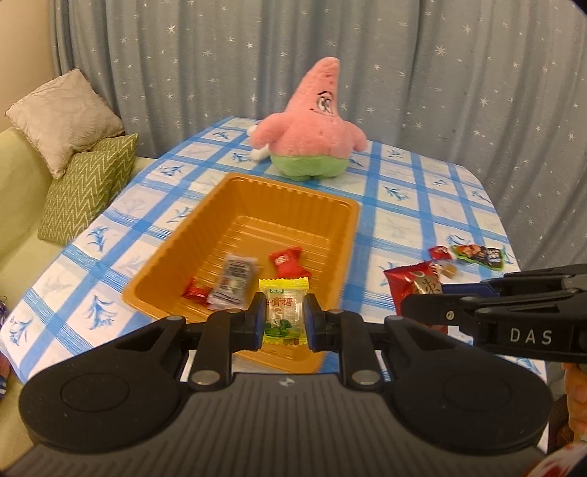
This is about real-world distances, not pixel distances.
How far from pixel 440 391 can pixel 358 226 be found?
0.402m

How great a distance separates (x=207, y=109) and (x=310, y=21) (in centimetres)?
47.3

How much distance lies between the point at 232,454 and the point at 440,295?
14.0cm

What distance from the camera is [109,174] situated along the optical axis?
30.76 inches

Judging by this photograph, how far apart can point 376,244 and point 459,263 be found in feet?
0.494

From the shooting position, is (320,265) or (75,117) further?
(75,117)

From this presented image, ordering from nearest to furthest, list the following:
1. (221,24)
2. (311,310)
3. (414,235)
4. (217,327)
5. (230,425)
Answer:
(230,425) → (217,327) → (311,310) → (414,235) → (221,24)

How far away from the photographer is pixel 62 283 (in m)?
0.306

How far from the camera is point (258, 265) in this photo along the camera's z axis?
1.187 ft

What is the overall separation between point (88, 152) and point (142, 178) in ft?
1.794

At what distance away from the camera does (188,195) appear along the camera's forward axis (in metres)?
0.482

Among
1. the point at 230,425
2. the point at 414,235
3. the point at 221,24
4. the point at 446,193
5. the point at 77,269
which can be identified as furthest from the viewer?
the point at 221,24

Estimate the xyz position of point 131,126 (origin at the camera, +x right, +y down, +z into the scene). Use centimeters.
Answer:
(-68.3, -46.9, 99.9)

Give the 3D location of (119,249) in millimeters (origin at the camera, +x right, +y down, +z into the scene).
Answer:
(-260, 27, 371)

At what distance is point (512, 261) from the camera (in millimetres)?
390

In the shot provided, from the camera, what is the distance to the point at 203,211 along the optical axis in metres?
0.358

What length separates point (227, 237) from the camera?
16.03 inches

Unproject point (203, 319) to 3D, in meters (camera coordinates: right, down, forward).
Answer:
(-0.098, 0.102, 0.301)

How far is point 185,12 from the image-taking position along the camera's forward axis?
63.5 centimetres

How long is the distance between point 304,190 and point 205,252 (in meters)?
0.169

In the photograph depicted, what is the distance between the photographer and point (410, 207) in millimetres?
495

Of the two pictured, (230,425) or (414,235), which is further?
(414,235)

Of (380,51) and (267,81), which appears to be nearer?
(380,51)
